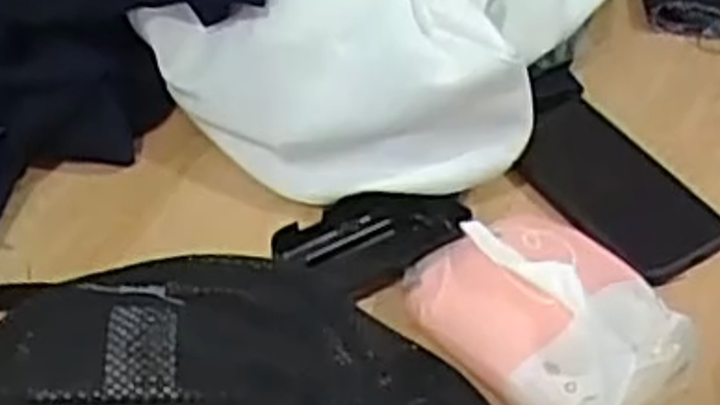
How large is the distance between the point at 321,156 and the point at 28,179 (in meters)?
0.173

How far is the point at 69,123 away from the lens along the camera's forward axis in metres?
0.616

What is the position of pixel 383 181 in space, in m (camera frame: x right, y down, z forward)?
(0.013, -0.012, 0.605)

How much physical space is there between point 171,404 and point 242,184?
19.5 centimetres

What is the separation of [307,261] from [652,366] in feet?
0.627

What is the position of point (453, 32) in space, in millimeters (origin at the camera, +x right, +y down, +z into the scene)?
(49, -89, 562)

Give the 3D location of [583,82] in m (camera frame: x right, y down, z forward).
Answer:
(0.144, -0.077, 0.696)

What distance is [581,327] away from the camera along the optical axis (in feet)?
1.677

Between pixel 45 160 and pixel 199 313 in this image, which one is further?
pixel 45 160

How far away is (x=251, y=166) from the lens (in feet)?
2.083

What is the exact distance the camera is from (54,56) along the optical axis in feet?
1.916

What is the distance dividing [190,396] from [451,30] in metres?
0.233

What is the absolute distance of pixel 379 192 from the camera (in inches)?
23.97

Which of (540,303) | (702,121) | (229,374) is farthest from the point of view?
(702,121)

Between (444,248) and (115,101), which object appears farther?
(115,101)

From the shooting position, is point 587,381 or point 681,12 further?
point 681,12

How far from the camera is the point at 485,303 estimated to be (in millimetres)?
537

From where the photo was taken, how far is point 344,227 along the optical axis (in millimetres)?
602

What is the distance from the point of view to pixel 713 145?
0.680 m

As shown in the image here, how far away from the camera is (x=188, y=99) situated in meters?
0.633

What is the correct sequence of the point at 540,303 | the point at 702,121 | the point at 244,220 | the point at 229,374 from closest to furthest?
the point at 229,374, the point at 540,303, the point at 244,220, the point at 702,121

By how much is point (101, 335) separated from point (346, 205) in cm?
17.4

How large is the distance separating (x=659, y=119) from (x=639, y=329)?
0.229m
